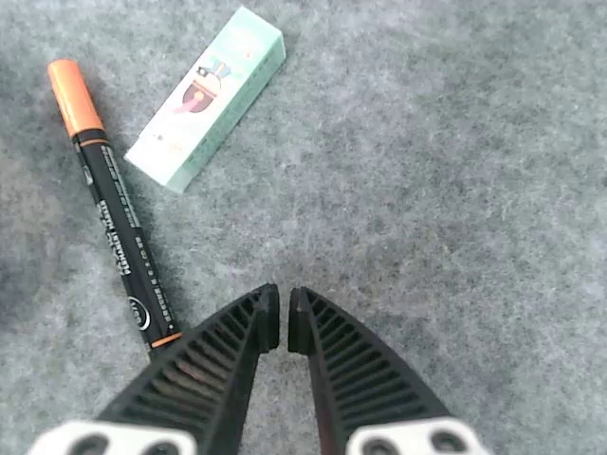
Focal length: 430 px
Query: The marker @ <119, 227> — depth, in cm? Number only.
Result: 13.7
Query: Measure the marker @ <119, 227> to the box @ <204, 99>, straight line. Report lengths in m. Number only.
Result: 0.049
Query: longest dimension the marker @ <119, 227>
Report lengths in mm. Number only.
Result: 100
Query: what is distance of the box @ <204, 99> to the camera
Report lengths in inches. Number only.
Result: 5.3
